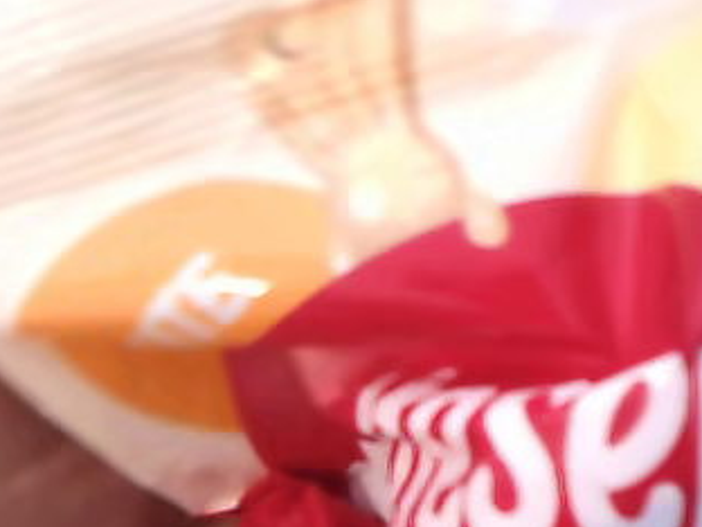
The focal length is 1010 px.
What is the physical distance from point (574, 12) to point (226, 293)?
0.130 feet

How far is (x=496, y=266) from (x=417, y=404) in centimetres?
1.4

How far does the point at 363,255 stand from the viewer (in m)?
0.087

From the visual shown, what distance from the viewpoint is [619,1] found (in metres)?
0.090

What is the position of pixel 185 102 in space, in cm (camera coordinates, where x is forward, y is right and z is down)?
(9.8, -1.5, -1.5)

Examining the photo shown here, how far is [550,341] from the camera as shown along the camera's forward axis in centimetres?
7.8

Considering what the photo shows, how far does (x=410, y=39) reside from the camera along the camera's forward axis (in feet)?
0.305

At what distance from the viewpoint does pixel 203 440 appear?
0.379ft

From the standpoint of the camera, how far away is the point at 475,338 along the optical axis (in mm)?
81

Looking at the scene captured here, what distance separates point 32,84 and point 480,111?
1.63 inches

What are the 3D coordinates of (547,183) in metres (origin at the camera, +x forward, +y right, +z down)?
(0.083, 0.016, -0.007)

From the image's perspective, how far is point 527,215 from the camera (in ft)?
0.269

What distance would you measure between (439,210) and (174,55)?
3.0cm

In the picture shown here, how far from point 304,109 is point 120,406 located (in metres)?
0.039

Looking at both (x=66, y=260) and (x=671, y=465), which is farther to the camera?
(x=66, y=260)

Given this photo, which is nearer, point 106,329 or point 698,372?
point 698,372

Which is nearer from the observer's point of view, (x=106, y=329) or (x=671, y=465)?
(x=671, y=465)

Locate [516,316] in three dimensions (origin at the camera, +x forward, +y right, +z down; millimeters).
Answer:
(79, 13, 4)

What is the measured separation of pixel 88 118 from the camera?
10.0 cm

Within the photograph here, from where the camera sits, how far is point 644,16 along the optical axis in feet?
0.292
